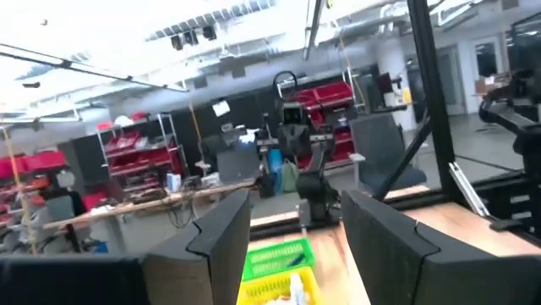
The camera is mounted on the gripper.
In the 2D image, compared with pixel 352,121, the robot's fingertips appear lower.
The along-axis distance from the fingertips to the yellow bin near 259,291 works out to 11 in.
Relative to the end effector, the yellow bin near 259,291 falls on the left.
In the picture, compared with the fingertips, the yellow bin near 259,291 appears lower.
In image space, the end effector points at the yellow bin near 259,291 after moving down.
